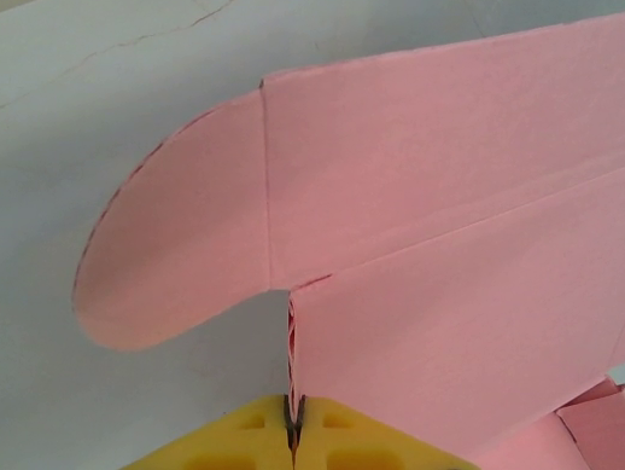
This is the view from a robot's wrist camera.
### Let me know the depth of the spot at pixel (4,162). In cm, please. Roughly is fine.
About 24 cm from the camera.

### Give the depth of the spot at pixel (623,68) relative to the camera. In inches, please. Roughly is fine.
Looks like 4 in.

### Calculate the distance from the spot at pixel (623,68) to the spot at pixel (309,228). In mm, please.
Estimated: 78 mm.

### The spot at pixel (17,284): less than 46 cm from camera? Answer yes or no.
yes

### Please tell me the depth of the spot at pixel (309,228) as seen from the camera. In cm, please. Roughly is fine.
Roughly 8 cm.

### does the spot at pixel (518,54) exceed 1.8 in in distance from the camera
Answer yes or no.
yes

